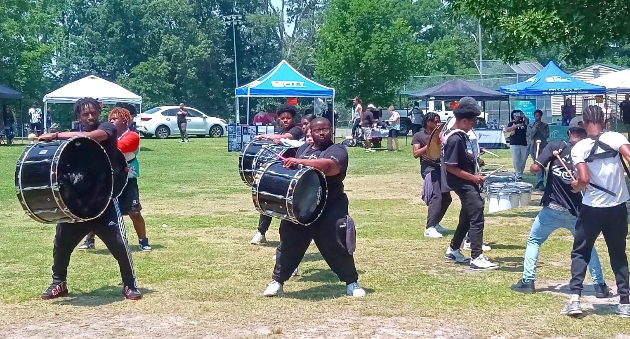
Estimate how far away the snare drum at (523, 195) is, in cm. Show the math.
Endpoints: (507, 185), (532, 185)
True span: about 26.6 cm
Span in the image = 532 - 507 = 25 px
Focal length: about 760 px
Depth = focal length * true span / span in the image = 760 * 26.6 / 25 = 808.6 cm
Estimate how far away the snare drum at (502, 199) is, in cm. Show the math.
Endpoints: (488, 201), (519, 201)
True span: about 32.7 cm
Span in the image = 519 - 488 = 31 px
Depth = focal length * true span / span in the image = 760 * 32.7 / 31 = 801.7 cm
